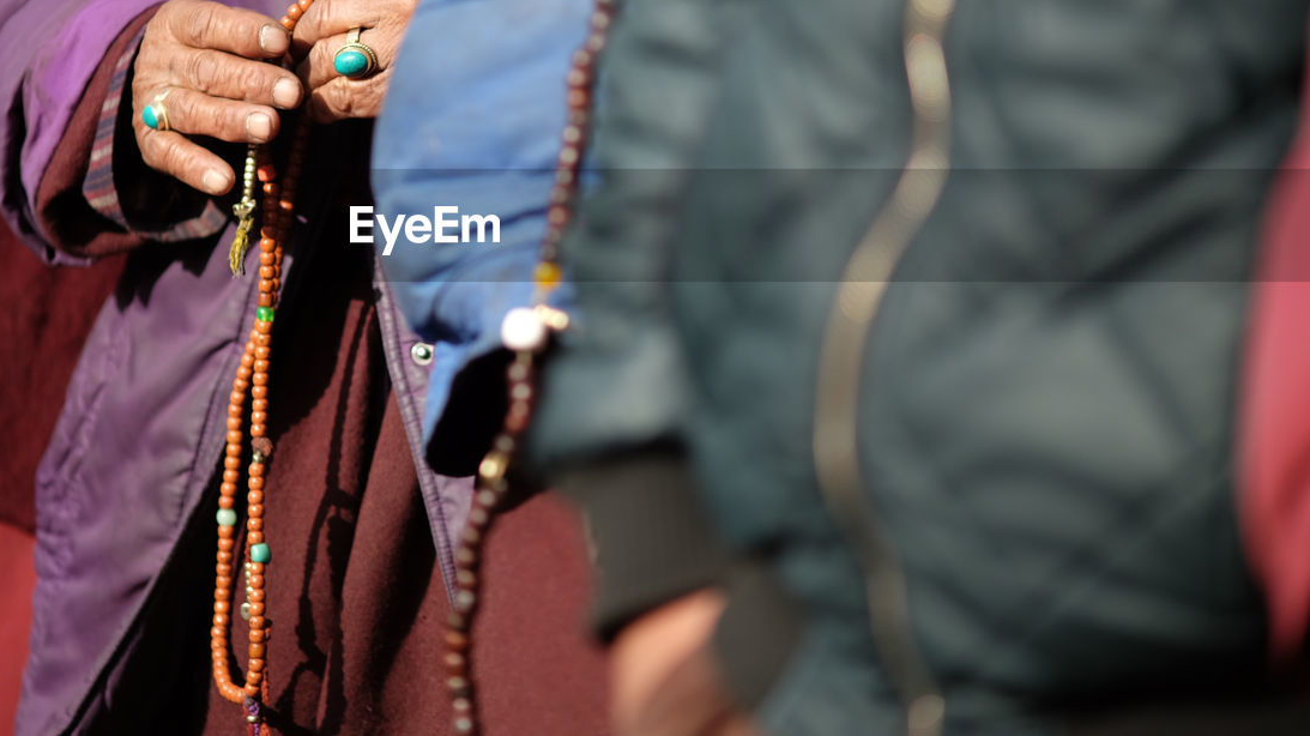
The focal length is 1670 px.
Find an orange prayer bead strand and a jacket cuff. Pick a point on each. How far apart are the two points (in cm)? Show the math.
Orange prayer bead strand: pixel (258, 439), depth ≈ 86.8 cm
Jacket cuff: pixel (114, 172), depth ≈ 88.5 cm
Difference in the image plane ≈ 16.0 cm
Depth difference = 88.5 - 86.8 = 1.7 cm
Straight-line distance = √(difference in the image plane² + depth difference²) = √(16.0² + 1.7²) = 16.1 cm
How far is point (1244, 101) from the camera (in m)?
0.468
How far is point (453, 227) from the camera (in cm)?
64.4
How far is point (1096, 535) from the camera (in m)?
0.473
